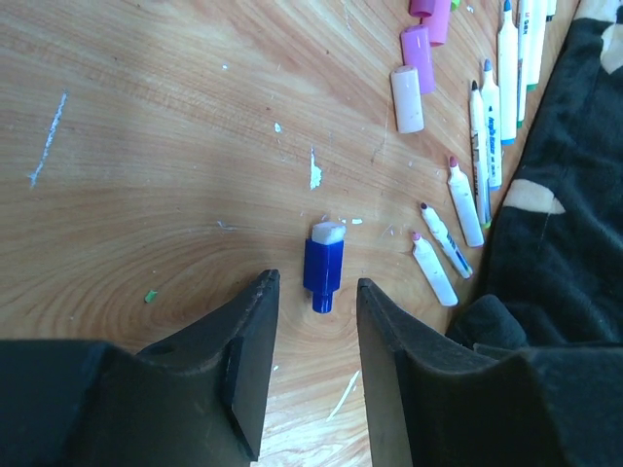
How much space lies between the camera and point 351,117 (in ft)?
0.54

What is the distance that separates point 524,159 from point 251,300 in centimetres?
37.2

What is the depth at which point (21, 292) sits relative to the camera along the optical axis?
0.09 metres

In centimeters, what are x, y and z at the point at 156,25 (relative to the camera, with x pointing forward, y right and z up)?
(9.7, -4.2, 5.5)

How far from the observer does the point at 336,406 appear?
0.22 meters

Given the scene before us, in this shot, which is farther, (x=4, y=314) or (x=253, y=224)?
(x=253, y=224)

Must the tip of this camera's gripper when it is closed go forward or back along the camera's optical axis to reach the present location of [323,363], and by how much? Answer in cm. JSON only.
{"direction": "forward", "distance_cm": 4.8}

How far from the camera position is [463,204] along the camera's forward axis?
0.27 m

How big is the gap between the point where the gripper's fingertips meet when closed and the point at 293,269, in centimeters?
1.6

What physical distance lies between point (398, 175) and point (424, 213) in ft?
0.13

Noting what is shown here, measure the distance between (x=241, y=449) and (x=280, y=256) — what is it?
78 millimetres

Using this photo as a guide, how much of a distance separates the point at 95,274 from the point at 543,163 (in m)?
0.41

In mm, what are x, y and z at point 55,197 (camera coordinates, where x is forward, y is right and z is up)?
(90, -62, 10)

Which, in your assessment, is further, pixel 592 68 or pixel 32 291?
pixel 592 68

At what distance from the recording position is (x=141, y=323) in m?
0.11

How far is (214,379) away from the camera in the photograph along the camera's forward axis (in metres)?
0.06

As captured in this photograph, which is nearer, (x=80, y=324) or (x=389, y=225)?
(x=80, y=324)

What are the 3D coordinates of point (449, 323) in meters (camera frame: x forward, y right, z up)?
(0.340, 0.118, -0.078)

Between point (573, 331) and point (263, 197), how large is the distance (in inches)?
11.49

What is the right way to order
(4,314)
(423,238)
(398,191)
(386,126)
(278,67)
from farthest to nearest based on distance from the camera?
(423,238) > (398,191) > (386,126) > (278,67) > (4,314)

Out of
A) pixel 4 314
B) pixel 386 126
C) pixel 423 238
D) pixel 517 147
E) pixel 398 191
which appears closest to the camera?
pixel 4 314

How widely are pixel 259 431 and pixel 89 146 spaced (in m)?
0.09

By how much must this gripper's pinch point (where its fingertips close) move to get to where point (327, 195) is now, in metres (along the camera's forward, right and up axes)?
(0.017, 0.005, 0.037)

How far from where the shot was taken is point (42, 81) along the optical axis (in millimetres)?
82

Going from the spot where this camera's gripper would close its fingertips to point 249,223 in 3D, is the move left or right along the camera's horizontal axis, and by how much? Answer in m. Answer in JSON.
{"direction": "left", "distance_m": 0.024}

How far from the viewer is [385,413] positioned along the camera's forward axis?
81 millimetres

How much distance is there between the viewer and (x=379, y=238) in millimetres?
209
